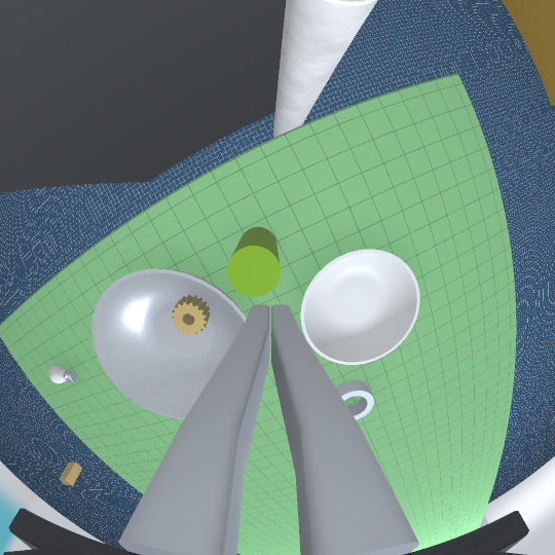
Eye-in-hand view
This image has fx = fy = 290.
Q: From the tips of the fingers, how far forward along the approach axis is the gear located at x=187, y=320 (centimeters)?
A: Roughly 12.9 cm.
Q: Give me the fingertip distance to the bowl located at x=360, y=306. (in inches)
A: Roughly 6.9 in.
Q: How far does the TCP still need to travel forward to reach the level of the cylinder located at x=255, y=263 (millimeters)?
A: Roughly 66 mm.
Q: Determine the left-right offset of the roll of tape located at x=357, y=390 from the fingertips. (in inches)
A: Right by 3.7 in.
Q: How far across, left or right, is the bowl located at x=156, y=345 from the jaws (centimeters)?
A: Left by 11.8 cm.
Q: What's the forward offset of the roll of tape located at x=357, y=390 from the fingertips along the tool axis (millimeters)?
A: Roughly 130 mm.
